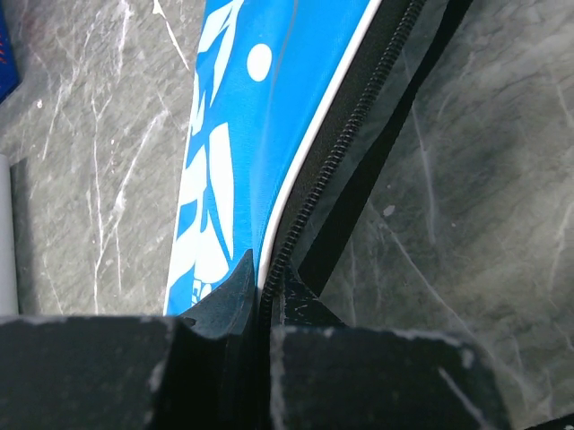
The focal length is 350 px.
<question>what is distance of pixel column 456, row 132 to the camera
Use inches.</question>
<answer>8.3 inches.</answer>
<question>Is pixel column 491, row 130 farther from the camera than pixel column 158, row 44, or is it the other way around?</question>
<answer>Pixel column 158, row 44.</answer>
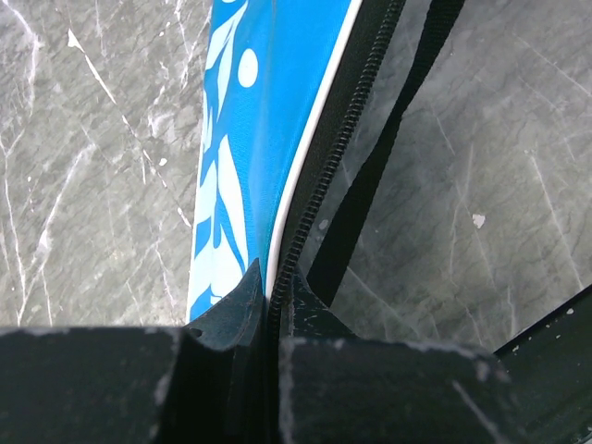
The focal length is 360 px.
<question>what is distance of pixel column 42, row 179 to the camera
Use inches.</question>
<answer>12.3 inches.</answer>
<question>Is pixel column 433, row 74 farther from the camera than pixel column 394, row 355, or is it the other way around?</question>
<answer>Pixel column 433, row 74.</answer>
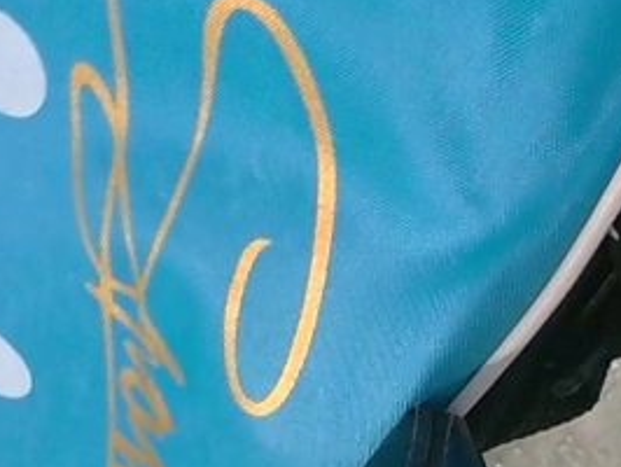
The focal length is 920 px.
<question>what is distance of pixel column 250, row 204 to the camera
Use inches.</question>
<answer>6.1 inches.</answer>
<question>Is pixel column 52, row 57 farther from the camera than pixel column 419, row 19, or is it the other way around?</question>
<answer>Pixel column 52, row 57.</answer>
